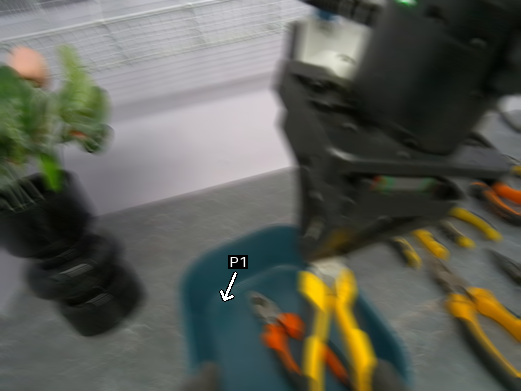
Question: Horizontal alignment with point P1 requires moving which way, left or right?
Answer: Left

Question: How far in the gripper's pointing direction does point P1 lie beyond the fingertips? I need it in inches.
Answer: ~9.0in

